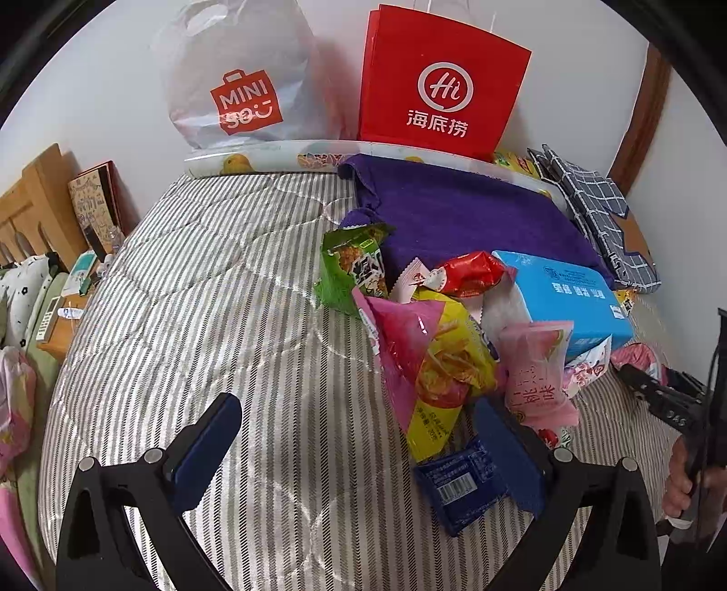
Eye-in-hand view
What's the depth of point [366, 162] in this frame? 32.2 centimeters
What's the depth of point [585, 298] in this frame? 17.7 centimeters
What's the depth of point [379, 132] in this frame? 36.2 centimeters
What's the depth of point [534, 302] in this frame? 16.6 centimeters
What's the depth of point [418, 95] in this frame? 30.7 centimeters
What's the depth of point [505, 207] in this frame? 35.7 centimeters
